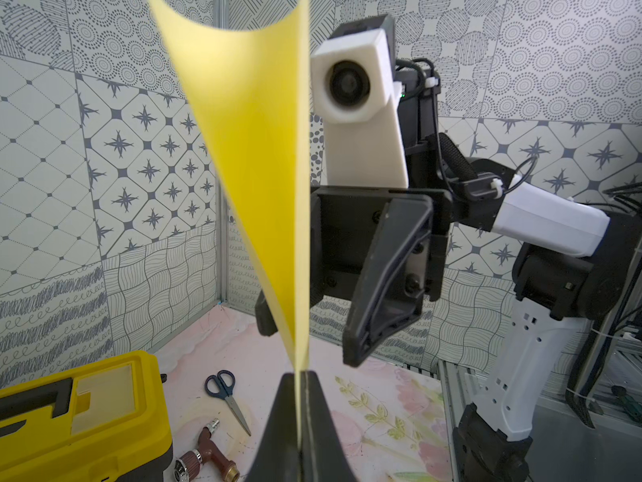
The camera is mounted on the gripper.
Query: Determine the distance from the yellow toolbox at (22, 434) to the scissors at (229, 401). In m, please. Digits only.
Result: 0.343
Query: Depth to the scissors at (229, 401), please. In m, please. Digits only.
Result: 0.585
Query: Please report the distance between the lens and the spot at (217, 464). In m, please. Digits only.
Result: 0.462
Query: Identify whichever of the spot at (251, 227) and the yellow toolbox at (22, 434) lies farther from the camera.
Result: yellow toolbox at (22, 434)
